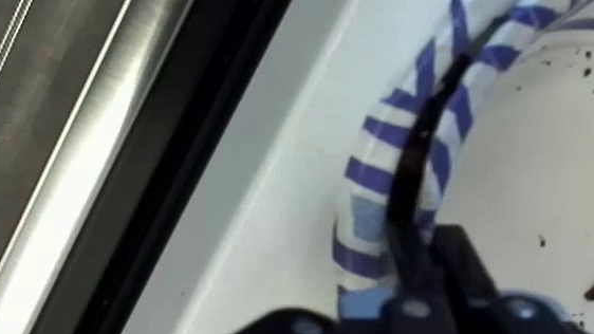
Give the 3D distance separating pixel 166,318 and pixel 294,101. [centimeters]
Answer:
6.9 centimeters.
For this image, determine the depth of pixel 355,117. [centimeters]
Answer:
20.7 centimeters.
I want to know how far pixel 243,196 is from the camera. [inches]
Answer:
8.0 inches.
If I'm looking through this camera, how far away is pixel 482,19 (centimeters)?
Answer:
17.7 centimeters.
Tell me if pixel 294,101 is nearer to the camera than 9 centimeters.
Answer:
No.
